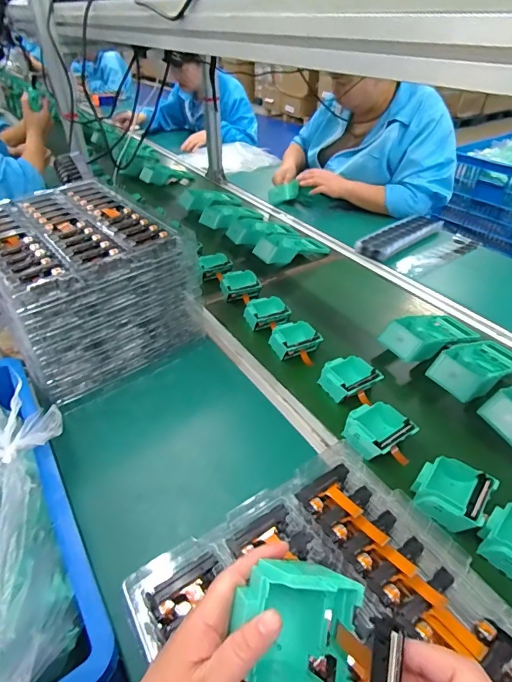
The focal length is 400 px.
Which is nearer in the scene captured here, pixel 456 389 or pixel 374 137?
pixel 456 389

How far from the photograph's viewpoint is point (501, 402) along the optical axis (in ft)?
1.887

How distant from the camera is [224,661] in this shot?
0.797ft

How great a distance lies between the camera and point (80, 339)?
59.4 cm

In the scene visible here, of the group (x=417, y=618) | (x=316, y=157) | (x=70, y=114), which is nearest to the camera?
(x=417, y=618)

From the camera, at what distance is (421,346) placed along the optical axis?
27.00 inches

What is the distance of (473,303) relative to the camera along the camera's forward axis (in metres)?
1.060

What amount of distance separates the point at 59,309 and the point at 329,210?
3.347 ft

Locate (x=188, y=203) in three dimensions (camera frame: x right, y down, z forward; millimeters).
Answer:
(-214, -438, 1288)

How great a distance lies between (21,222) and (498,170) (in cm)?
179.9

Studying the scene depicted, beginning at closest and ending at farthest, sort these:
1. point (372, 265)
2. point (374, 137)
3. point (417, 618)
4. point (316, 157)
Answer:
point (417, 618)
point (372, 265)
point (374, 137)
point (316, 157)

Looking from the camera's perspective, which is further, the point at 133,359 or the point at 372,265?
the point at 372,265

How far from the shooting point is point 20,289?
52.8cm

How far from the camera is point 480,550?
0.451 metres

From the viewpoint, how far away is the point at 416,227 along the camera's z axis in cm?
110.9

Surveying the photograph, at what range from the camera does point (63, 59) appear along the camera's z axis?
42.90 inches

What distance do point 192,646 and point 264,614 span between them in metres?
0.048

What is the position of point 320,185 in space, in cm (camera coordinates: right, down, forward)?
(19.9, -47.6, 122.9)

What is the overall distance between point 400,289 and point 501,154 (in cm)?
141.1

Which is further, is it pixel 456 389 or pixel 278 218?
pixel 278 218

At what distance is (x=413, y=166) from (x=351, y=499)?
3.611ft

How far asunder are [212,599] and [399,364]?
1.793 ft

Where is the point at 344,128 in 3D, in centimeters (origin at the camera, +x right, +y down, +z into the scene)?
(29.6, -70.9, 133.7)
